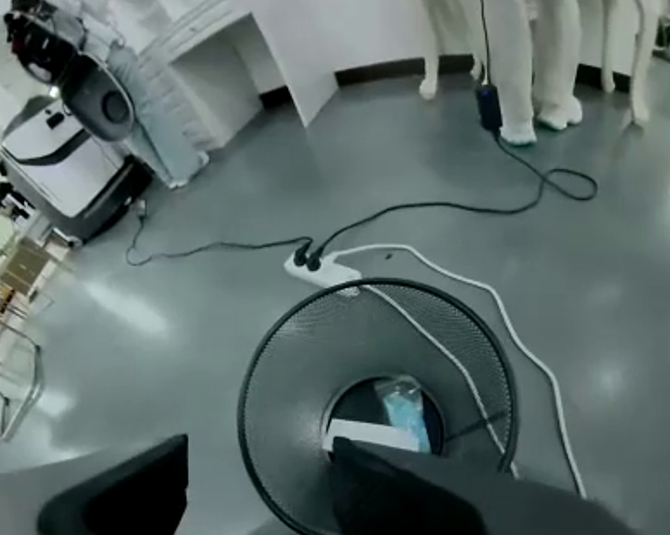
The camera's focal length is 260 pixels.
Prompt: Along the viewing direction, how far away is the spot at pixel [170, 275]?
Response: 0.825 m.

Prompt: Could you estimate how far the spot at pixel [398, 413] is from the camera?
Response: 0.375 m.

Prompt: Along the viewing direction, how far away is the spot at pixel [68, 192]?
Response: 1.171 m.

